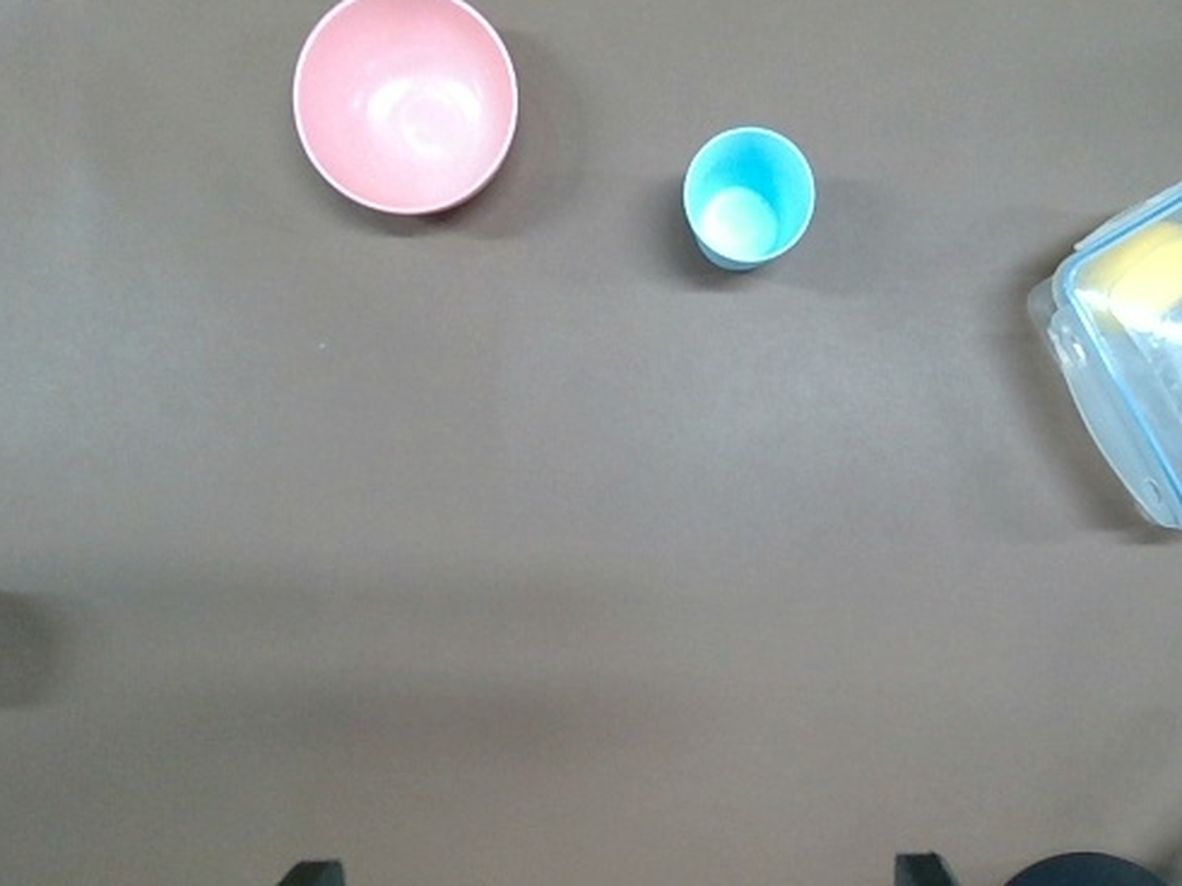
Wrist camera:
(1) Estimate the bright cup at column 747, row 193's real width, not how big it looks in the image. Round it.
Solution: Around 3 inches
(2) What's the depth of the bright cup at column 747, row 193 in this frame? Round it.
Solution: Around 24 inches
